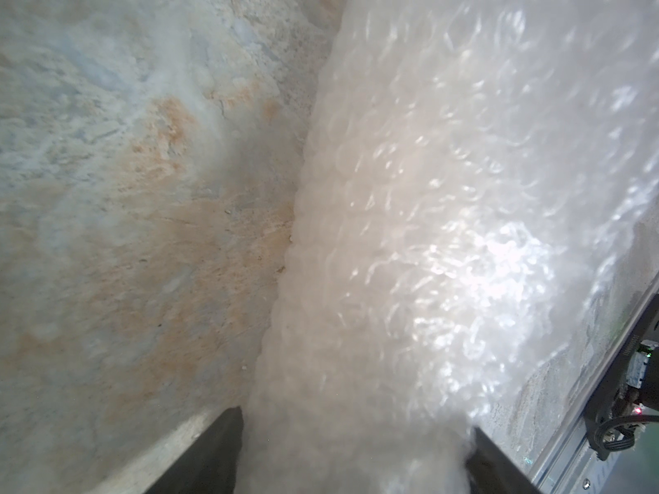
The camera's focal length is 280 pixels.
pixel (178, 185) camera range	97 millimeters.
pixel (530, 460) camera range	228 millimeters.
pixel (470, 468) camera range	69 millimeters.
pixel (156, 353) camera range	99 millimeters.
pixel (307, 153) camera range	118 millimeters.
